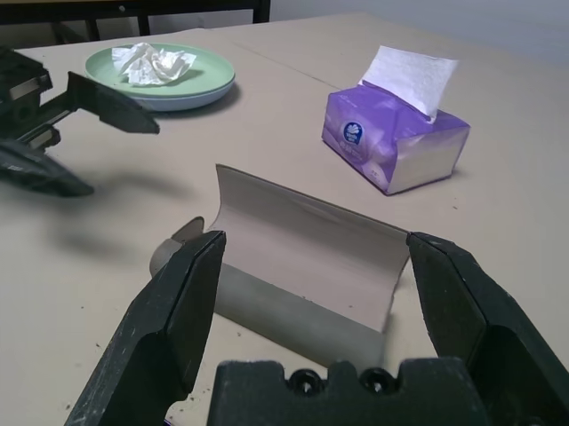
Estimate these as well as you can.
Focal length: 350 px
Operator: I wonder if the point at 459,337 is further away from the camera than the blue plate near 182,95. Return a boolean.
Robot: False
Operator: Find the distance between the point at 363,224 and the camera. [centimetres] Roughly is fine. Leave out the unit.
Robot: 23
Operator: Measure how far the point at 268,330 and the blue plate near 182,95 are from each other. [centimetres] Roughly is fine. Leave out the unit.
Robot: 30
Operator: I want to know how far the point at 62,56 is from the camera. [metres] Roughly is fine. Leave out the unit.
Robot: 0.54
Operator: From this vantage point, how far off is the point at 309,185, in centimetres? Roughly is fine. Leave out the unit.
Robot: 34
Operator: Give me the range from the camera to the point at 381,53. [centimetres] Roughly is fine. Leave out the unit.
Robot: 38
